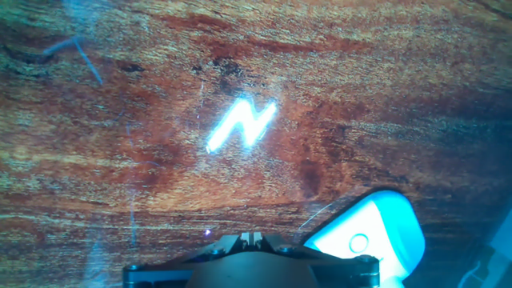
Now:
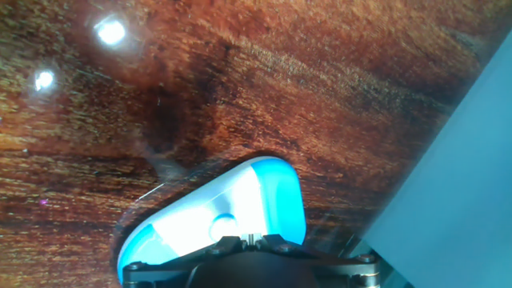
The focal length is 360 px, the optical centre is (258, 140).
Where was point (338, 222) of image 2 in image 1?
[456, 234]
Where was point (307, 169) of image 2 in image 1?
[418, 195]
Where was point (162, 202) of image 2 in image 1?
[315, 228]
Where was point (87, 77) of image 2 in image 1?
[271, 163]
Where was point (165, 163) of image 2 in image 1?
[315, 203]
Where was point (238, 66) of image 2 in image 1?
[352, 137]
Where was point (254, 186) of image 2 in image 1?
[376, 212]
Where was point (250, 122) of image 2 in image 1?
[366, 169]
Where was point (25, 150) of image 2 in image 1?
[245, 205]
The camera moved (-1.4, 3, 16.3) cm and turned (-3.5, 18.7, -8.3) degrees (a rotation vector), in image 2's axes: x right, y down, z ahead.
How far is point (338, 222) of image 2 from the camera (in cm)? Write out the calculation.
In image 1: (456, 234)
Lens distortion: small
With the camera's turn undone = (456, 234) rotated by (3.5, -18.7, 8.3) degrees = (309, 219)
Shift in x = 309 − 338 = -29 px
Pixels from centre = 309 − 258 = 51 px
Depth = (focal length × move right − pixels from centre × move ahead) ÷ shift = (360 × (-1.4) − 51 × 16.3) ÷ (-29) = (-504 − 831.3) ÷ (-29) = -1335.3 ÷ (-29) = 46.0 cm
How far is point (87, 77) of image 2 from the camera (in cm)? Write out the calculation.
In image 1: (271, 163)
Lens distortion: small
With the camera's turn undone = (271, 163) rotated by (3.5, -18.7, 8.3) degrees = (149, 134)
Shift in x = 149 − 87 = 62 px
Pixels from centre = 149 − 258 = -109 px
Depth = (focal length × move right − pixels from centre × move ahead) ÷ shift = (360 × (-1.4) − (-109) × 16.3) ÷ 62 = (-504 − (-1776.7)) ÷ 62 = 1272.7 ÷ 62 = 20.5 cm
